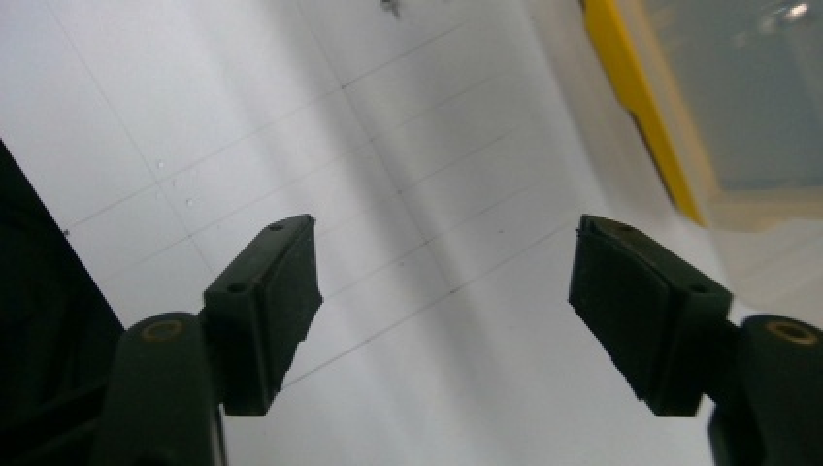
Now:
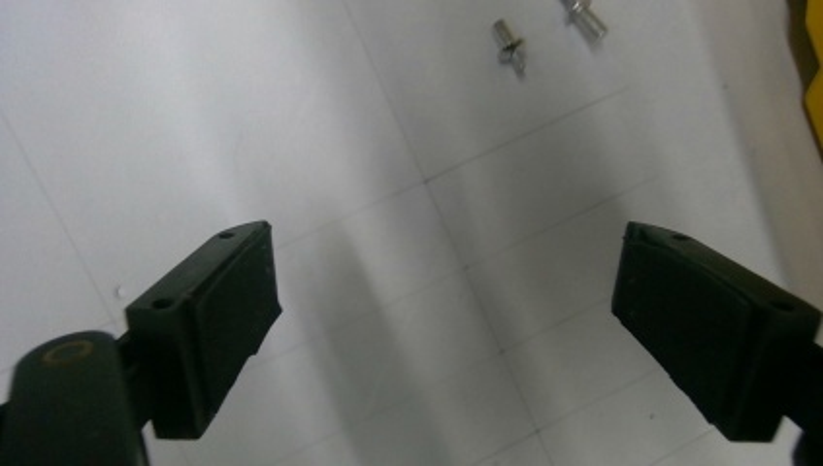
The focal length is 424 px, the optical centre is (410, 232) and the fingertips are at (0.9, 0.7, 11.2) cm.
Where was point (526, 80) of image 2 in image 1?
[402, 19]
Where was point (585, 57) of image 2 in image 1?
[438, 5]
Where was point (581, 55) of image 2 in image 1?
[436, 4]
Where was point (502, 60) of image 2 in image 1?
[384, 7]
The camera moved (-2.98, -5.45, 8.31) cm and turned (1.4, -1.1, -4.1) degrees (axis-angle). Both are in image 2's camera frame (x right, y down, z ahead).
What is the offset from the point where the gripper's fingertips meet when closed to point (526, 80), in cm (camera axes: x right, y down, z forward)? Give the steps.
Same point in image 1: (402, 19)
Lens distortion: small
With the camera's turn undone = (402, 19) rotated by (-1.4, 1.1, 4.1) degrees = (425, 32)
Shift in x = 425 - 526 = -101 px
Pixels from centre = 425 - 410 = 15 px
Depth = (focal length * move right - pixels from centre * move ahead) / shift = (424 * (-2.98) - 15 * 8.31) / (-101) = (-1263.52 - 124.65) / (-101) = -1388.17 / (-101) = 13.7 cm
Right of the camera = (x - centre x) * depth / focal length = (526 - 410) * 13.7 / 424 = 3.7 cm
Down from the camera = (y - centre y) * depth / focal length = (80 - 232) * 13.7 / 424 = -4.9 cm
From the fingertips = (right, down, depth) - fingertips = (3.7, -4.9, 13.7) - (0.9, 0.7, 11.2) = (2.8, -5.6, 2.5) cm
Is that point where the fingertips would close? no
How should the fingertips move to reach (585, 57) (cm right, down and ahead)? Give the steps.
Same point in image 1: (438, 5)
Lens distortion: small
With the camera's turn undone = (438, 5) rotated by (-1.4, 1.1, 4.1) degrees = (461, 21)
Shift in x = 461 - 585 = -124 px
Pixels from centre = 461 - 410 = 51 px
Depth = (focal length * move right - pixels from centre * move ahead) / shift = (424 * (-2.98) - 51 * 8.31) / (-124) = (-1263.52 - 423.81) / (-124) = -1687.33 / (-124) = 13.6 cm
Right of the camera = (x - centre x) * depth / focal length = (585 - 410) * 13.6 / 424 = 5.6 cm
Down from the camera = (y - centre y) * depth / focal length = (57 - 232) * 13.6 / 424 = -5.6 cm
From the fingertips = (right, down, depth) - fingertips = (5.6, -5.6, 13.6) - (0.9, 0.7, 11.2) = (4.7, -6.3, 2.4) cm
Is that point where the fingertips would close? no
